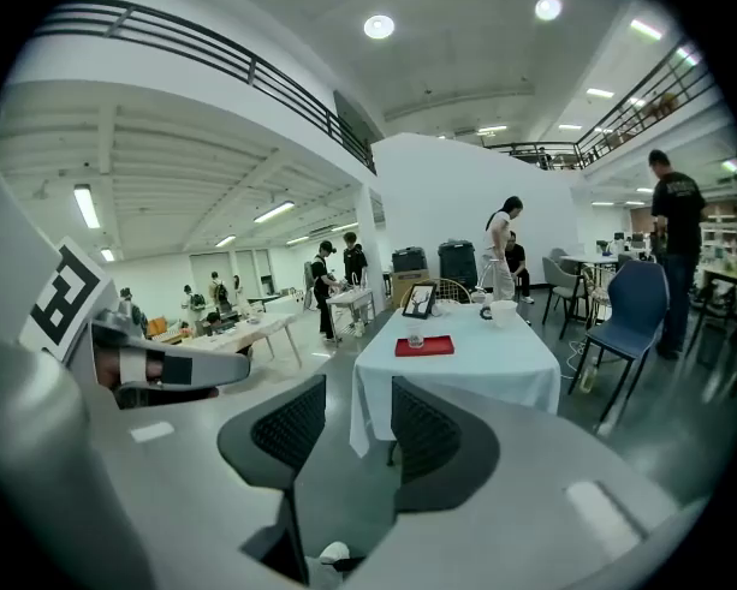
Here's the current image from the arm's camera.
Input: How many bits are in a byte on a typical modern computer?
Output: Eight bits
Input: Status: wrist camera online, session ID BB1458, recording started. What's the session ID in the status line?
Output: BB1458
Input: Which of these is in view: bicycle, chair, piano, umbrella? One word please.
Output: Chair
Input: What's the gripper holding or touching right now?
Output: Nothing, the jaws are empty.
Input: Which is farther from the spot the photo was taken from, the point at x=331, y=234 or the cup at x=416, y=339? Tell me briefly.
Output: Looks like the point at x=331, y=234.
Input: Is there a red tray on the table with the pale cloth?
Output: Yes, there's a red tray near the front of that table.
